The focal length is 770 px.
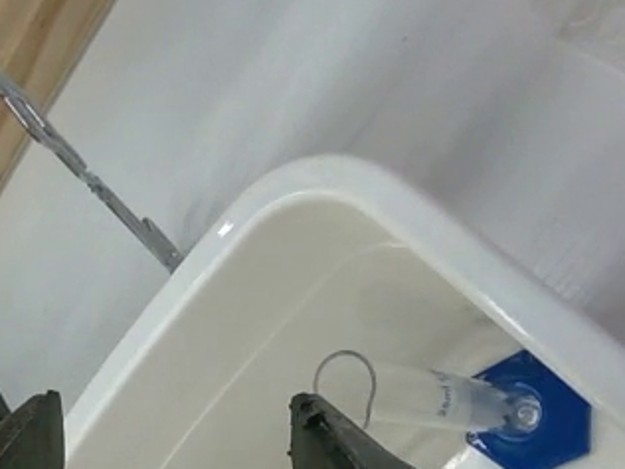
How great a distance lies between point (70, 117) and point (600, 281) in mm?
394

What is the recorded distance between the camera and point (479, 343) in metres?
0.375

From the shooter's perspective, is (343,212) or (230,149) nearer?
(343,212)

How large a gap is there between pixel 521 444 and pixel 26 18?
435mm

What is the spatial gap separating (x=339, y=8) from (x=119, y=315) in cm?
23.4

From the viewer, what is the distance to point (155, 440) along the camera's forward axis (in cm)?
28.4

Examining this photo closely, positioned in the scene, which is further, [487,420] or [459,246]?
[487,420]

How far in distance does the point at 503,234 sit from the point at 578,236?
0.033m

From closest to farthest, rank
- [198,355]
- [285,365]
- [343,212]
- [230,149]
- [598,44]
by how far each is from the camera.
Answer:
1. [343,212]
2. [198,355]
3. [285,365]
4. [598,44]
5. [230,149]

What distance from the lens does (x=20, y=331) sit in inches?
22.05

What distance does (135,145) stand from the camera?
21.01 inches

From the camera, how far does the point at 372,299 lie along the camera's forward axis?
30.0 centimetres

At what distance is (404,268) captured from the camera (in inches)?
11.35

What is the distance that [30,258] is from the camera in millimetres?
570

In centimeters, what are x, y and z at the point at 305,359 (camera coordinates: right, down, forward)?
(-0.3, 5.0, 30.8)

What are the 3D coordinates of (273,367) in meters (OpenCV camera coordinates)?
(-0.015, 0.052, 0.299)

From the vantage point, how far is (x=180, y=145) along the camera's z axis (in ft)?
1.674

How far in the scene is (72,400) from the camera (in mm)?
514

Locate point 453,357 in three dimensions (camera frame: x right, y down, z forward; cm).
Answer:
(6.7, 5.9, 38.0)

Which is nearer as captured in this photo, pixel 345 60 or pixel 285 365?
pixel 285 365

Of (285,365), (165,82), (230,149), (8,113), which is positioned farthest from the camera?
(8,113)

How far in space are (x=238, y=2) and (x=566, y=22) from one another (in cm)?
20.7

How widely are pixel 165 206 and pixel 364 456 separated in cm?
41.5
